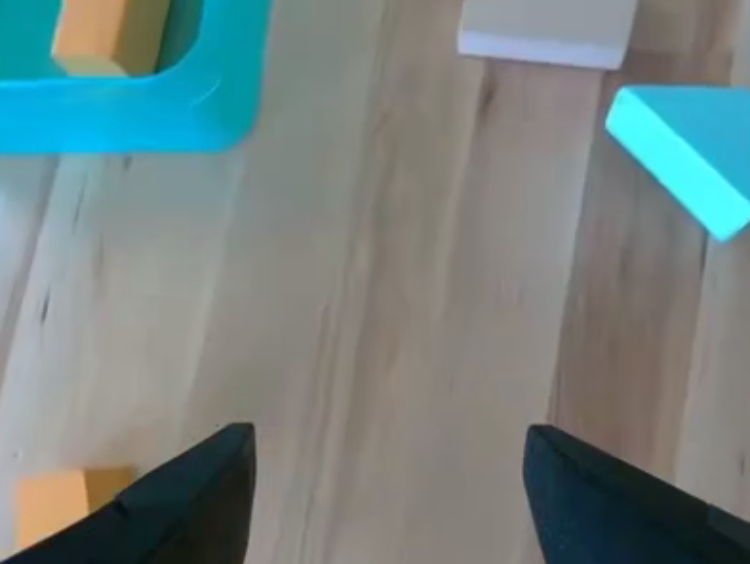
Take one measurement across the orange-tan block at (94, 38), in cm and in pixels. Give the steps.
True size ≈ 4.1 cm
Endpoints: (56, 38), (160, 38)
Apparent size = 160 − 56 = 104 px
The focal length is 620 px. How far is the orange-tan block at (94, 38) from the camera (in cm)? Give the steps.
Depth = focal length × true size / apparent size = 620 × 4.1 / 104 = 24.4 cm
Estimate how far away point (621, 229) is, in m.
0.221
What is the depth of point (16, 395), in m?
0.262
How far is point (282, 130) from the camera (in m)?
0.253
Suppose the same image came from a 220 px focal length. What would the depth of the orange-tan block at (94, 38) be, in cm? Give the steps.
Depth = focal length × true size / apparent size = 220 × 4.1 / 104 = 8.7 cm
